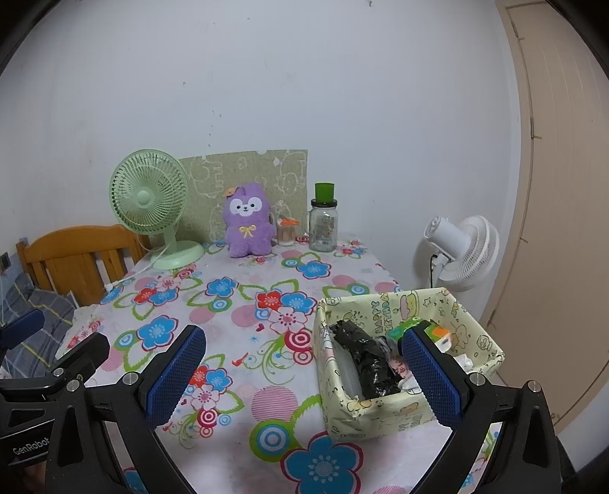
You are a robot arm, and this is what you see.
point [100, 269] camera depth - 69 centimetres
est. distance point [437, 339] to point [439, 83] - 90 centimetres
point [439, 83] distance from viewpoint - 62 centimetres
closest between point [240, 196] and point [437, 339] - point [437, 339]
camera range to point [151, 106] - 54 centimetres
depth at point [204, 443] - 18 centimetres
